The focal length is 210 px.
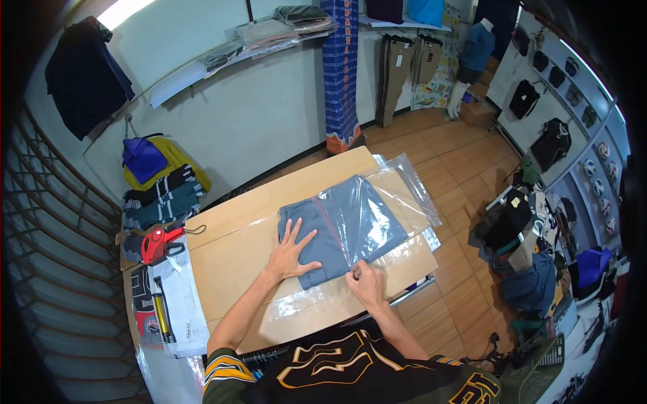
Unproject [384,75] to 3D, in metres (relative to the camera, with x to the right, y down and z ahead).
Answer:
(0.570, -1.157, 1.478)

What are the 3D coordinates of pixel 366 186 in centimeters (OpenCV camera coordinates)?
(14.3, -6.3, 62.3)

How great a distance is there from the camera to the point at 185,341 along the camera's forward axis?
470 mm

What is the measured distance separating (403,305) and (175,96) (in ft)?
7.317

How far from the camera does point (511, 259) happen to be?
40.44 inches

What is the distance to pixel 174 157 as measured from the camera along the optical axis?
1.135m

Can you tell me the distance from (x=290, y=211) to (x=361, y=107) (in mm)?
1577

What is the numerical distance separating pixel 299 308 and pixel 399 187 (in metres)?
0.498

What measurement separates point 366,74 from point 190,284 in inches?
81.18

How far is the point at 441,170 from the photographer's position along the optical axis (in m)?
1.780

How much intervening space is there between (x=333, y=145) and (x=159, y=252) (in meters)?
1.519

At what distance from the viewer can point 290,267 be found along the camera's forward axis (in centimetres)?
54.5

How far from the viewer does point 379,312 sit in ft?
1.442

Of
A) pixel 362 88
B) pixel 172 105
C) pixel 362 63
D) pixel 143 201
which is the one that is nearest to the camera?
pixel 143 201

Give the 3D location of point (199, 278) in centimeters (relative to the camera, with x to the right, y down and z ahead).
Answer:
(-39.8, 23.5, 57.3)

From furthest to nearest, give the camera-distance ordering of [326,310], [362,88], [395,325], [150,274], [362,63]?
[362,88] → [362,63] → [150,274] → [326,310] → [395,325]

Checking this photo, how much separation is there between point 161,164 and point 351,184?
1.241 m

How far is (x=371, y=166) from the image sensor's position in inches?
27.13

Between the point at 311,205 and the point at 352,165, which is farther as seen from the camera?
the point at 352,165

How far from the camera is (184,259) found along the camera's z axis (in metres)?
0.609

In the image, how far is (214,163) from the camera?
5.119 ft

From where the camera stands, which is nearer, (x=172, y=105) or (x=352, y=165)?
(x=352, y=165)

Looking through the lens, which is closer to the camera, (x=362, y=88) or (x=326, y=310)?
(x=326, y=310)
